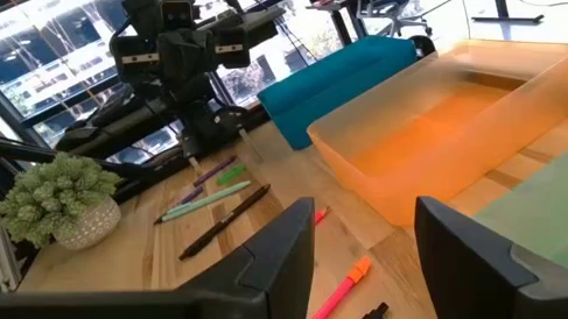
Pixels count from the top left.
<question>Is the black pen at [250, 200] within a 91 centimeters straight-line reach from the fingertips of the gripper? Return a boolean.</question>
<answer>true</answer>
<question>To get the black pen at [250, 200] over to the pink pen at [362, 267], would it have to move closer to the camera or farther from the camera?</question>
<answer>closer</answer>
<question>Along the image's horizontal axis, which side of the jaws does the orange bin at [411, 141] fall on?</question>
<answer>right</answer>
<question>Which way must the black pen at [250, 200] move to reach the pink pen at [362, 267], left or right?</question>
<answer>right</answer>
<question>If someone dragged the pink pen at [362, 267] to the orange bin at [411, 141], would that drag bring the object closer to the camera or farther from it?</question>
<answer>farther</answer>
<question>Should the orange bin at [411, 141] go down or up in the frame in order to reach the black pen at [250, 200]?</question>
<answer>down</answer>
